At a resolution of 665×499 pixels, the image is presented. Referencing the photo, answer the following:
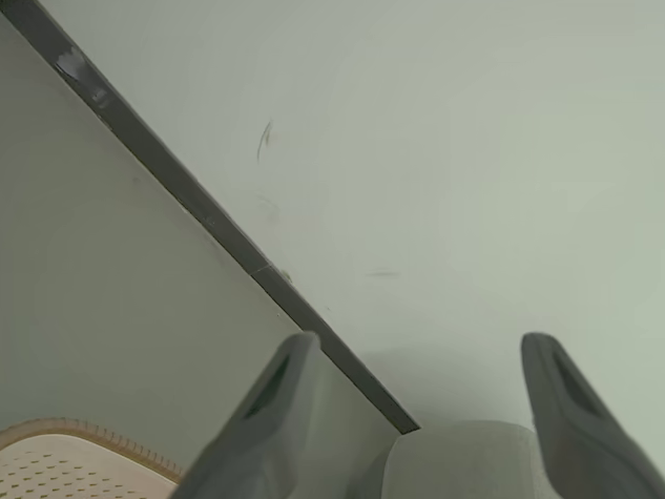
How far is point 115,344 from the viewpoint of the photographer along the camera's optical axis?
0.66 m

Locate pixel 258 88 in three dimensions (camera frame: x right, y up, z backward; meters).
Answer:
(-0.093, 0.212, -0.739)

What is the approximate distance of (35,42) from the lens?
75.9 cm

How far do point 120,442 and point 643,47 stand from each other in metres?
0.70

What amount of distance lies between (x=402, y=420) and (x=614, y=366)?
0.45 m

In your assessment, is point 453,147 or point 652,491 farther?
point 453,147

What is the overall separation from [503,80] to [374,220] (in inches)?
10.86

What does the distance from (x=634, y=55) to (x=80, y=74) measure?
72.1 cm

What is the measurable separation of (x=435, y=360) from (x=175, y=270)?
0.47 meters

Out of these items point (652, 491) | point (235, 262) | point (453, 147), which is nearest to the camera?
point (652, 491)

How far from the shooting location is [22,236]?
0.63 meters

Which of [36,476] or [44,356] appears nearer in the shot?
[36,476]

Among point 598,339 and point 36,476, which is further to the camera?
point 598,339

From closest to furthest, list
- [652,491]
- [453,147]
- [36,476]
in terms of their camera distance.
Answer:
[652,491], [36,476], [453,147]

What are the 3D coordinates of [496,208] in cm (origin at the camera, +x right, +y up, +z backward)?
(24.4, 6.3, -74.5)

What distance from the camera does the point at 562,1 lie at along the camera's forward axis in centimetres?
59.6

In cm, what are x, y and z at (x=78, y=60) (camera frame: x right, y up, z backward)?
(-32.7, 24.5, -76.6)

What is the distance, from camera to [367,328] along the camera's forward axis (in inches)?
36.46

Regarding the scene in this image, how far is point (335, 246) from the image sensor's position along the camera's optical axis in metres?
0.85

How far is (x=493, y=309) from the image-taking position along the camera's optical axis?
84.2 centimetres

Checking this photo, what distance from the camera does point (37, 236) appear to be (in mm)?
646

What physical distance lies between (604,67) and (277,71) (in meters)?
0.42

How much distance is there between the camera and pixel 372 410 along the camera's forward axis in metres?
1.02
